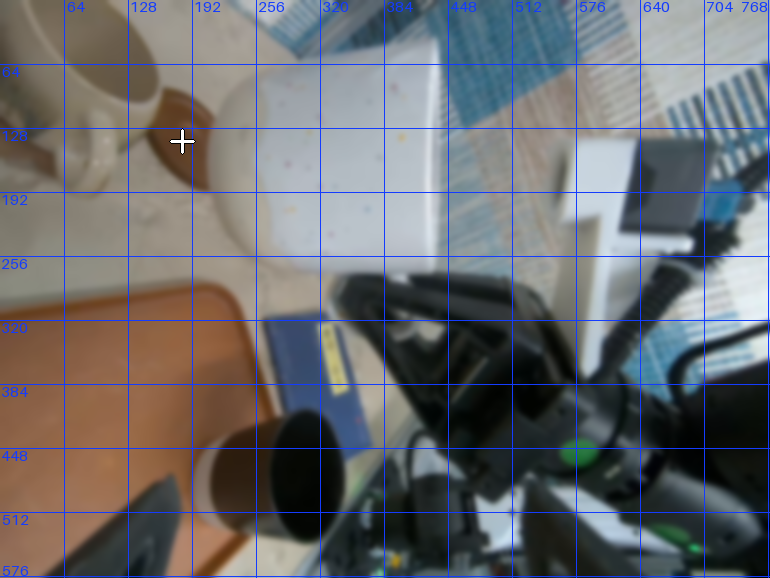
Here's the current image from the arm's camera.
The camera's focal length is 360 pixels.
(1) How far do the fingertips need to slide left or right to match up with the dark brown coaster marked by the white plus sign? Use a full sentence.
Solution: For the fingers to line up with the dark brown coaster marked by the white plus sign, the hand should shift 17.7 centimetres to the left.
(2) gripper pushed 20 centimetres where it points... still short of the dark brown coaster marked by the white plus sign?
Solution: yes
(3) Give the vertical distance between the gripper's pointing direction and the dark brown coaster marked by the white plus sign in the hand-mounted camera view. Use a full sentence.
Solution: In the eye-in-hand camera, the up/down gap between the gripper's aim and the dark brown coaster marked by the white plus sign is 5.7 centimetres up.
